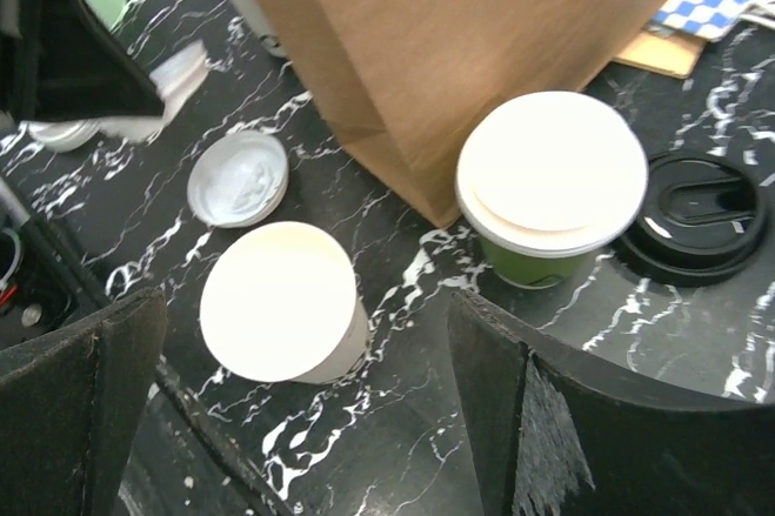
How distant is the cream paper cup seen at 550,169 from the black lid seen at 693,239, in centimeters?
12.5 cm
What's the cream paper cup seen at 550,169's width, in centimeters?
8.9 cm
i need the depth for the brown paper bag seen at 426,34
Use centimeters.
22.4 cm
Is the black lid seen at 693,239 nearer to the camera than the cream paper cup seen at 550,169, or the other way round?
the cream paper cup
